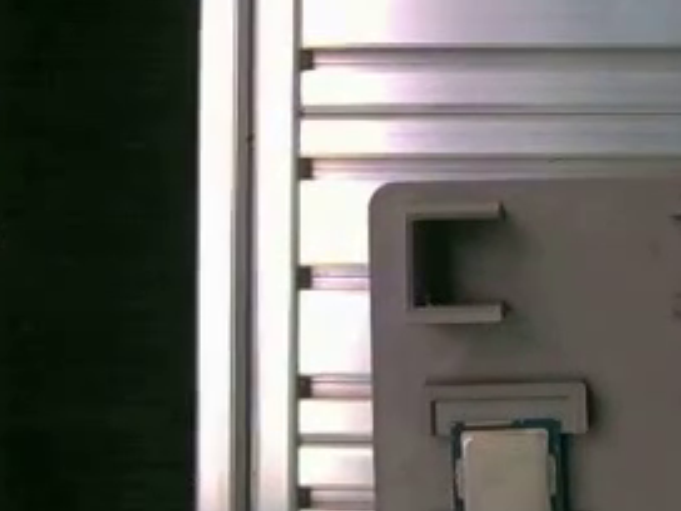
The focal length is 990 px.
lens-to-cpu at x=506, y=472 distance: 13 in
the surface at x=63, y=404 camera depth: 51 in
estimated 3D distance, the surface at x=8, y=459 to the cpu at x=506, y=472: 42 in
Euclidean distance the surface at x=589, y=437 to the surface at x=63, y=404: 41 in
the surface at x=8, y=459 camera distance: 51 in
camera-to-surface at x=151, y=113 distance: 50 in
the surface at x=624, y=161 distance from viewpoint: 14 in
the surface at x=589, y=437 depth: 14 in
